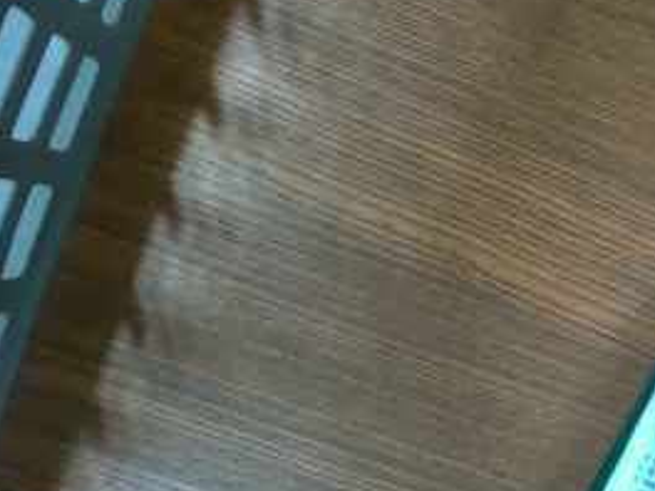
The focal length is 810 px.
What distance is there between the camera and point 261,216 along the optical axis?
10.75 inches

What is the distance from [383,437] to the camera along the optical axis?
0.27 metres

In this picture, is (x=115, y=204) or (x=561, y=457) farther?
(x=115, y=204)

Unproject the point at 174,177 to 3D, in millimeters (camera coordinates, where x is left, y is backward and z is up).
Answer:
(49, -278, 23)

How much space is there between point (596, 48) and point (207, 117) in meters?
0.13

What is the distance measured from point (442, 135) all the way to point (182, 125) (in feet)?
0.28

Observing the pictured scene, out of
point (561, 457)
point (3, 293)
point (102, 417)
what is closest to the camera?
point (3, 293)

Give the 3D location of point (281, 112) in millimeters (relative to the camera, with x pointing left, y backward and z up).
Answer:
(14, -273, 44)

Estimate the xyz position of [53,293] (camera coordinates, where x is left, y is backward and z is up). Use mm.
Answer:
(89, -284, -16)

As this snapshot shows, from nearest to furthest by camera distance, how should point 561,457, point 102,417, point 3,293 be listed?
point 3,293
point 561,457
point 102,417

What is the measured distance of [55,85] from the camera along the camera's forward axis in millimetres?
214

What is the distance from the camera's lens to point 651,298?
252 millimetres

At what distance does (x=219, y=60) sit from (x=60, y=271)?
87 millimetres

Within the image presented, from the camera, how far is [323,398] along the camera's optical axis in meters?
0.27

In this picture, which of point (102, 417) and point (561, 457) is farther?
point (102, 417)

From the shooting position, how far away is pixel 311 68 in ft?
0.89

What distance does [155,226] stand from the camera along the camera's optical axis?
27.9 centimetres

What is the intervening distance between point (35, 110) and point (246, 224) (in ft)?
0.27

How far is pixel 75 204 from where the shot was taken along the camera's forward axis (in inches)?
10.97

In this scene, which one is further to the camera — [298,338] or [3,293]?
[298,338]

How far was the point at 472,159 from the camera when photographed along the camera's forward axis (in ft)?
0.86

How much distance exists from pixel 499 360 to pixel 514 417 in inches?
0.76

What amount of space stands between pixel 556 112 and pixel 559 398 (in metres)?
0.09
